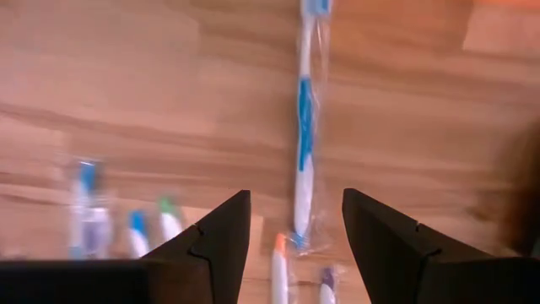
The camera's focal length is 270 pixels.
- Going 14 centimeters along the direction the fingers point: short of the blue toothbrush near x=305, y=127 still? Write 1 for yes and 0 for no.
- 0
